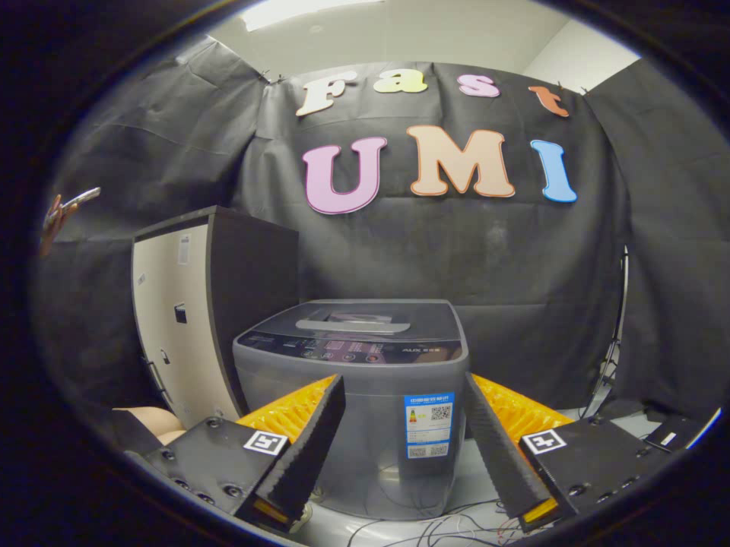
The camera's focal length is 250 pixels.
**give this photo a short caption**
robot gripper facing a top-loading washer

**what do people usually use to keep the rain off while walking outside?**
an umbrella

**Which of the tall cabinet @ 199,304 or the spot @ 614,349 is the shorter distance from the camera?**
the tall cabinet

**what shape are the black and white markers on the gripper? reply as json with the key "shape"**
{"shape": "square"}

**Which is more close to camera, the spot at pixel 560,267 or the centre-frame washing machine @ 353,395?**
the centre-frame washing machine @ 353,395

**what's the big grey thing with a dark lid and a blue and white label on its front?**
a washing machine

